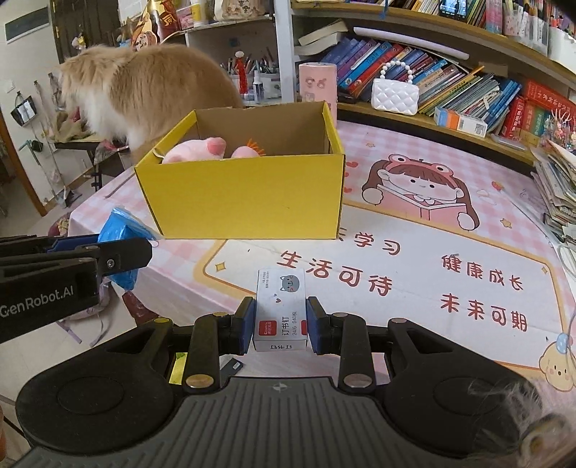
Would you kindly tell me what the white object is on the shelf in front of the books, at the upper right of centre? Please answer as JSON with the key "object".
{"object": "handbag"}
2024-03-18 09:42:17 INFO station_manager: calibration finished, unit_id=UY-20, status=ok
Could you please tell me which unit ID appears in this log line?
The unit ID is UY-20.
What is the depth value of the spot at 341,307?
~26.5 cm.
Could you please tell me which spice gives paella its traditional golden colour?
Saffron
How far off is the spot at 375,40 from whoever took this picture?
~53.9 cm.
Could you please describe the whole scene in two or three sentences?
A black gripper reaches over a table covered with a pink and white patterned cloth, with a small pale item with a red patch at its centre. A yellow open box stands on the table, and a fluffy animal is beside it on the left. Behind the table are wooden shelves filled with colourful books and other items.
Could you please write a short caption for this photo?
A robot gripper works over a patterned table in a cluttered, book-lined room.
